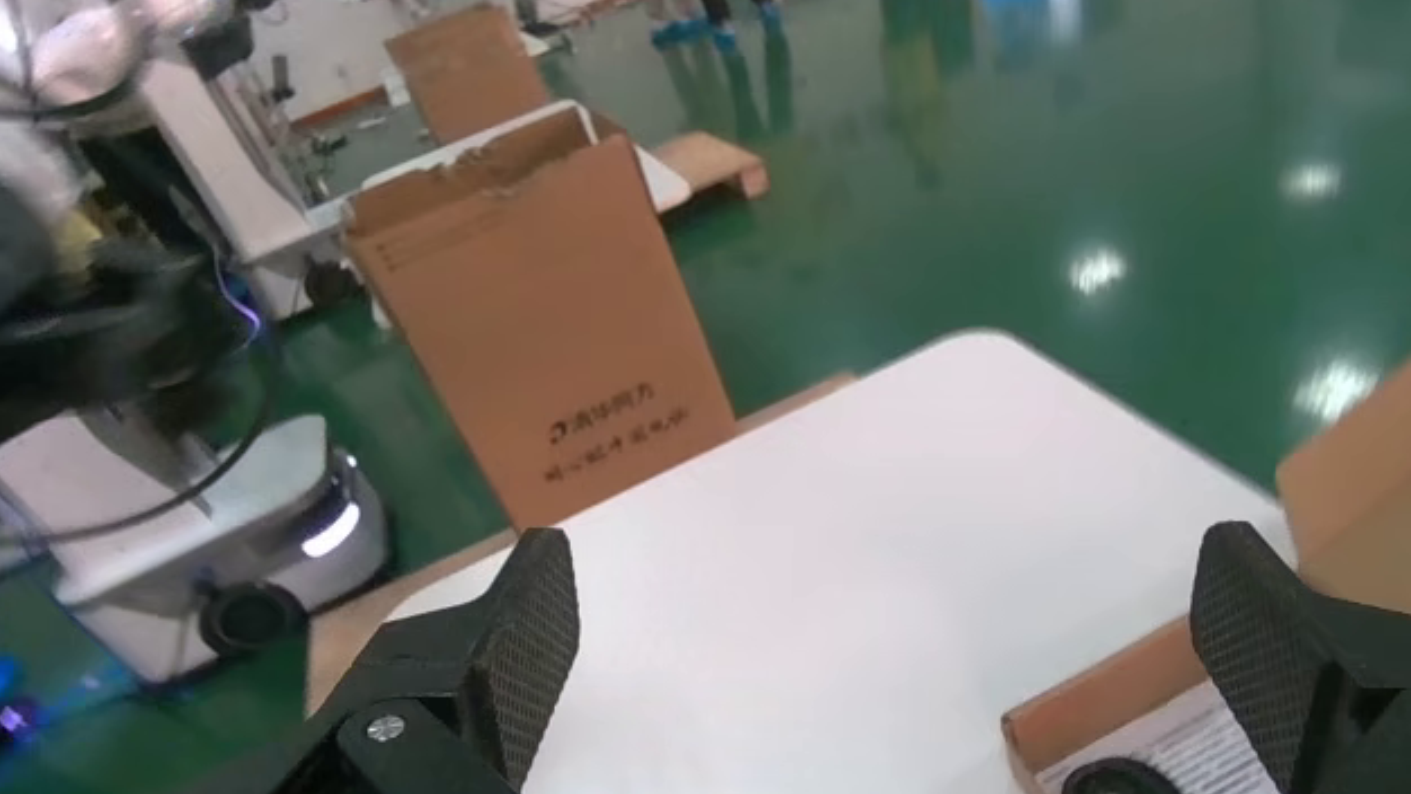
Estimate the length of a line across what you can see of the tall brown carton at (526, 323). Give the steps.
Physical size ~ 42.1 cm
Opposite edges: (424, 373), (670, 253)
Size in pixels = sqrt((670 - 424)**2 + (373 - 253)**2) = 274 px
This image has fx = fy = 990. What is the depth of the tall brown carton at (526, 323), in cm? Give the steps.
Depth = focal length * physical size / size in pixels = 990 * 42.1 / 274 = 152.1 cm
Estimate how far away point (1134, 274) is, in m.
2.33
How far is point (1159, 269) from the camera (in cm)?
230.9
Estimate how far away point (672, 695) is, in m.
0.65
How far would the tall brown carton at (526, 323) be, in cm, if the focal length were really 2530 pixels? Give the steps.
Depth = focal length * physical size / size in pixels = 2530 * 42.1 / 274 = 388.7 cm
